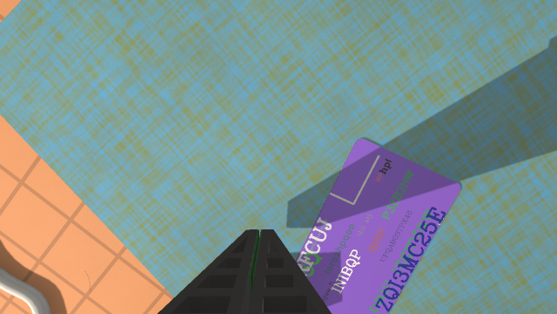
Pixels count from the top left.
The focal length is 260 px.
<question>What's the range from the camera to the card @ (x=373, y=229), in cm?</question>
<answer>12.3 centimeters</answer>
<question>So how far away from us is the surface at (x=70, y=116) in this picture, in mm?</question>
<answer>120 millimeters</answer>
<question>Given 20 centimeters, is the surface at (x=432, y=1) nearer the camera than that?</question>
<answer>yes</answer>
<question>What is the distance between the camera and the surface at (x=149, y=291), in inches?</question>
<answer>5.3 inches</answer>
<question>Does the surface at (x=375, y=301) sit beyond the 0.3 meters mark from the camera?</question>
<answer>no</answer>
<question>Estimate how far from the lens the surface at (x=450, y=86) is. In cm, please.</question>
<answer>11.4 centimeters</answer>
